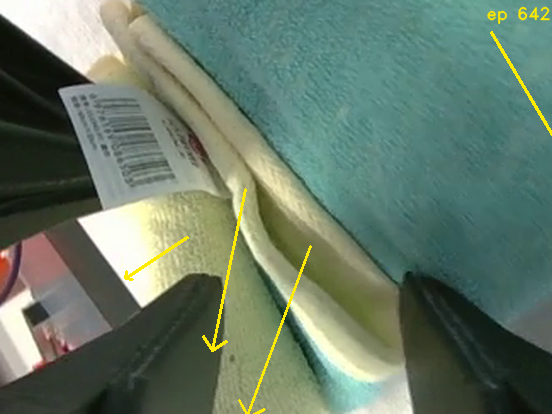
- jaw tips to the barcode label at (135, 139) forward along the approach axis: 2.9 cm.
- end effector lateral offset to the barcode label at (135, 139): 3.9 cm to the left.
